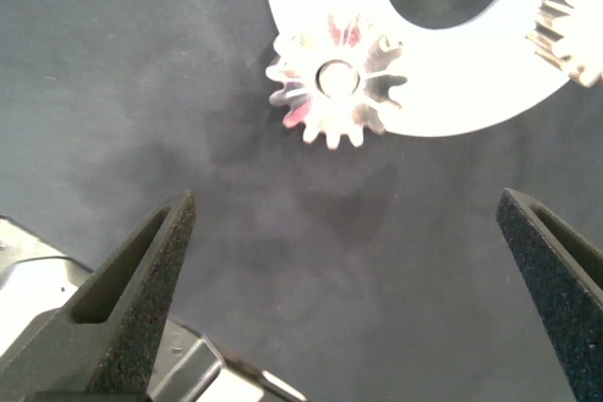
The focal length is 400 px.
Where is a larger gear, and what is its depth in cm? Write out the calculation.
Pixel: (334, 80)
Endpoints: (281, 88), (397, 74)
Span in the image = √((397 - 281)² + (88 - 74)²) = 117 px
Physical span ≈ 4.9 cm
Distance from the camera = focal length · physical span / span in the image = 400 · 4.9 / 117 = 16.8 cm
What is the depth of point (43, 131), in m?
0.20
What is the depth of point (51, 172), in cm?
21.9
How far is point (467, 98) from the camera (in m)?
0.17
